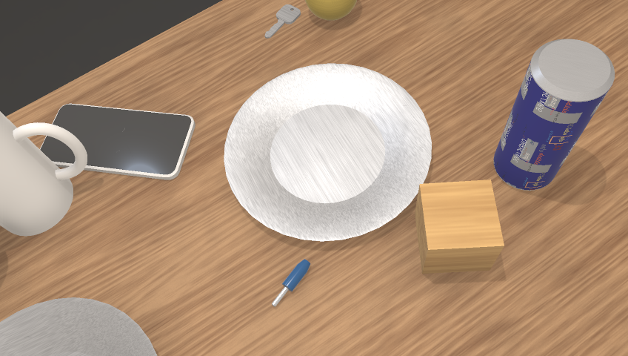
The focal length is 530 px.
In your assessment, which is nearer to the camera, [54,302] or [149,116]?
[54,302]

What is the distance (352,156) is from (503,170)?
13.0 cm

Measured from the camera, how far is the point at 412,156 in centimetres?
46.9

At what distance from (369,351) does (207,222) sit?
0.583 ft

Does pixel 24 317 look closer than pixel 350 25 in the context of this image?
Yes

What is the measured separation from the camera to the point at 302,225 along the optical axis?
0.447 meters

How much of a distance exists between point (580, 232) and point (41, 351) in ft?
1.462

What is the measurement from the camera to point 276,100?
20.26 inches

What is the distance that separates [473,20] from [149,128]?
34.8 cm

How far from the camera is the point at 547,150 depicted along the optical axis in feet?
1.303

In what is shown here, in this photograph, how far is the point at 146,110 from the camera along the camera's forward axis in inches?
21.22

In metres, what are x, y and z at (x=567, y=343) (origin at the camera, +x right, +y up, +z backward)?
(0.189, -0.123, -0.396)

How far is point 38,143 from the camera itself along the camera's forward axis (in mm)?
532

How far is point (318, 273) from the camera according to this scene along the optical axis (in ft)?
1.444

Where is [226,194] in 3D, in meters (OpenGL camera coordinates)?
(-0.079, -0.015, -0.484)

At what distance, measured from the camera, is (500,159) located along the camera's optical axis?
0.448 meters

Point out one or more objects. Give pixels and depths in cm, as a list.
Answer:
- mug (34, 178): 44.2 cm
- block (458, 227): 39.1 cm
- key (283, 18): 57.8 cm
- phone (123, 140): 51.4 cm

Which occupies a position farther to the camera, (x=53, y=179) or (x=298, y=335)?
(x=53, y=179)
